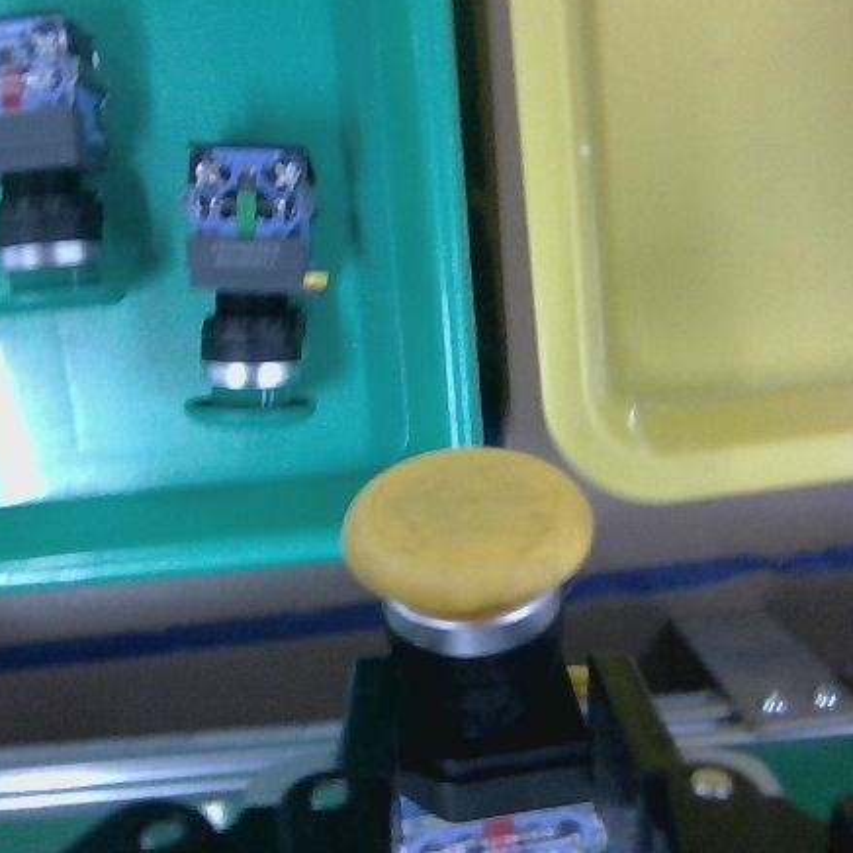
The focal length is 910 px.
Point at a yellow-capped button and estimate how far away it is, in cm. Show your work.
Pixel: (462, 535)
Edge pixels: (343, 534), (591, 534)
Span in pixels = 591 - 343 = 248 px
Real span: about 3.9 cm
Depth = focal length * real span / span in pixels = 910 * 3.9 / 248 = 14.3 cm
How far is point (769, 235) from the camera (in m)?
0.323
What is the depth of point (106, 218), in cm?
31.0
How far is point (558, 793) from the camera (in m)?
0.112
